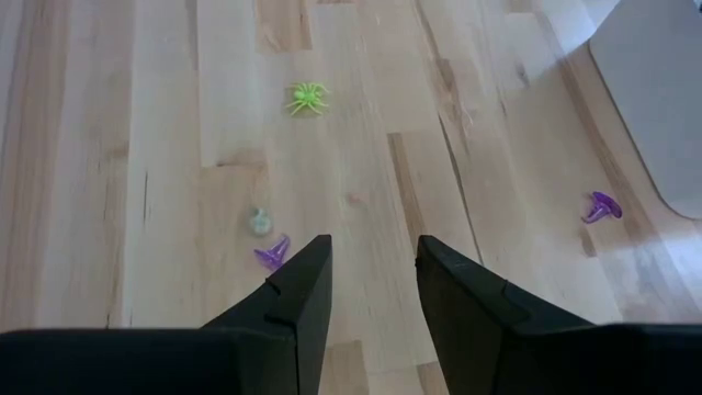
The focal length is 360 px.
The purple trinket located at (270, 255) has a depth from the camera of 22.1 cm.
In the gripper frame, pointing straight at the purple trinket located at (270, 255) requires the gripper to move down.
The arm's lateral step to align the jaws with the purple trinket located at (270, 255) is 5.9 cm left.
